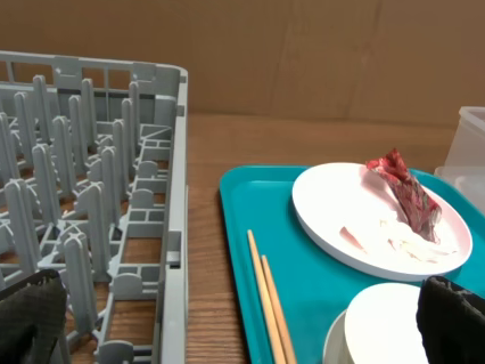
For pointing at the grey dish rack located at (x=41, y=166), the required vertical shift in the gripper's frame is down.
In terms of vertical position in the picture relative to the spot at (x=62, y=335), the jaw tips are further up.
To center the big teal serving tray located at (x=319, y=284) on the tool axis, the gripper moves 66 mm to the right and 167 mm down.
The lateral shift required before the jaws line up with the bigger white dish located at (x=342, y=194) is 116 mm to the right.
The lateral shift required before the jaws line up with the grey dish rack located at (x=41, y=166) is 163 mm to the left.
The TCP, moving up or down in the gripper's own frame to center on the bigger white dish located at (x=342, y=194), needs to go 156 mm down.
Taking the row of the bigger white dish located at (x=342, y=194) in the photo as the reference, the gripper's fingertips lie below it.
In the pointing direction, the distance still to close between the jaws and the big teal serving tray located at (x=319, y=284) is 170 mm.
